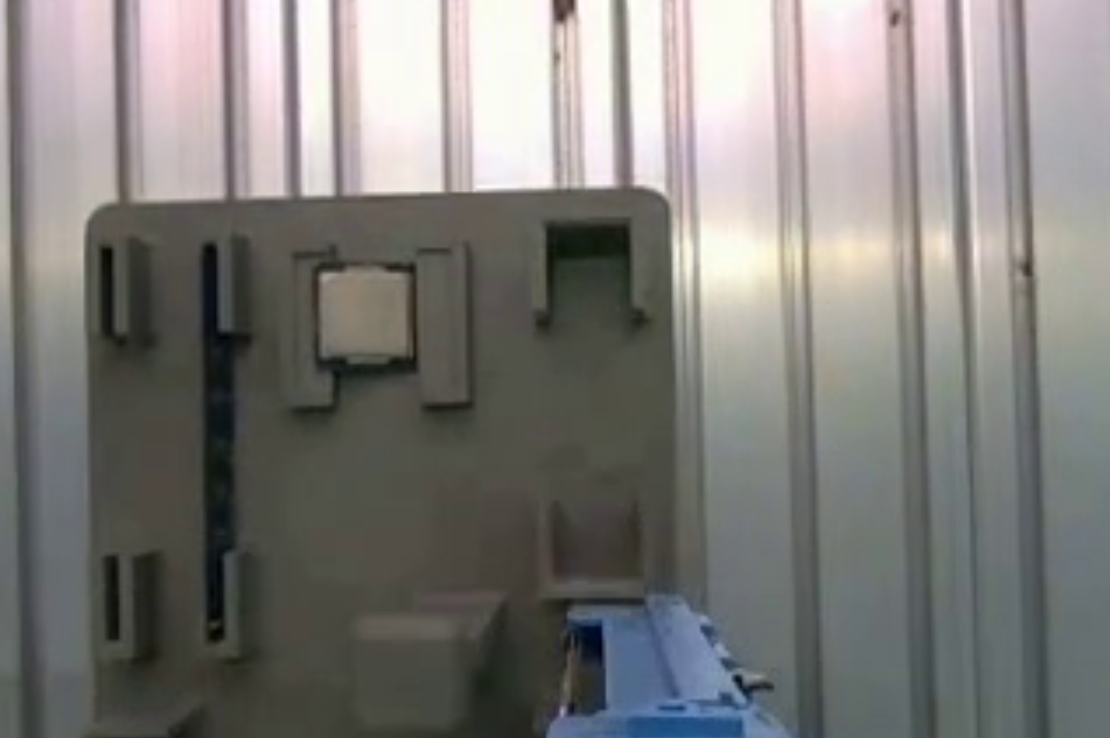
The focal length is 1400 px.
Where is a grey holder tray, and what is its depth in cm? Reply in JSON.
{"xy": [383, 417], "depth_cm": 48.9}
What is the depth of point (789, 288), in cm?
49.9
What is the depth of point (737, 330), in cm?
49.6
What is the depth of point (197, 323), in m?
0.492
